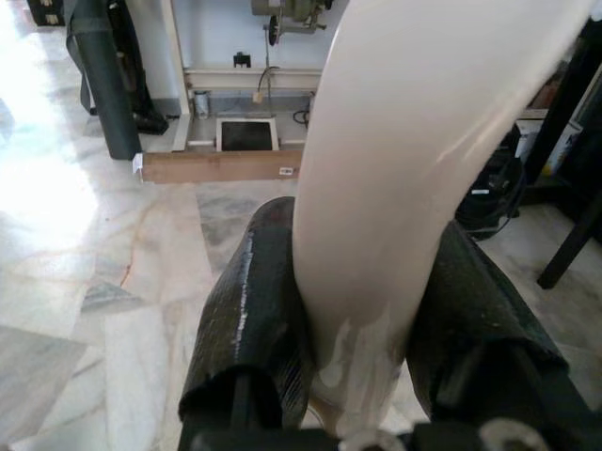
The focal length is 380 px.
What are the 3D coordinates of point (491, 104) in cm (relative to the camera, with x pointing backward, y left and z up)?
(-7.8, -3.8, 2.4)

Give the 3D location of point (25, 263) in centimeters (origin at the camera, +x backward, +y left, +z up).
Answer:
(-107.3, 77.8, -12.1)

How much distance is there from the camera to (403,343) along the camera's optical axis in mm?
70

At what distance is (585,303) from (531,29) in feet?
4.181

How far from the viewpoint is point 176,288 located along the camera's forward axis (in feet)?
3.385

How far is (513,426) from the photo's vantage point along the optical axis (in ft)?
0.270

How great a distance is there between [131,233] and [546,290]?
49.06 inches

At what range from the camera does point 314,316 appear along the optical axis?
6.6 centimetres

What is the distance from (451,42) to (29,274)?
125.4 centimetres

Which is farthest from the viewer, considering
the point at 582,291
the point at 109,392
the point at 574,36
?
the point at 582,291

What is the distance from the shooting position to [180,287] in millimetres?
1038

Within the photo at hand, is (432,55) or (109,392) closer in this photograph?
(432,55)

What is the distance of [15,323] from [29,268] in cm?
18.8

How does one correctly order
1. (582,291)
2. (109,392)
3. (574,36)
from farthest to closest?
(582,291)
(109,392)
(574,36)

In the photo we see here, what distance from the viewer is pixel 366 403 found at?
0.078 m

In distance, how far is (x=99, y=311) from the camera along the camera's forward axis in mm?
965

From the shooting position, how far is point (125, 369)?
856 mm

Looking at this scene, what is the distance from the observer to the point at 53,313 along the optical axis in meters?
0.953

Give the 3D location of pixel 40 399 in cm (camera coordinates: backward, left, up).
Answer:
(-80.3, 55.0, -37.7)

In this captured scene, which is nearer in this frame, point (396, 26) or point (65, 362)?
point (396, 26)

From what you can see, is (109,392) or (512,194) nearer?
(109,392)

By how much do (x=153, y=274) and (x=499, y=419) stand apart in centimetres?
109.0

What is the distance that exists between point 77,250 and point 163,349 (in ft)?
1.514
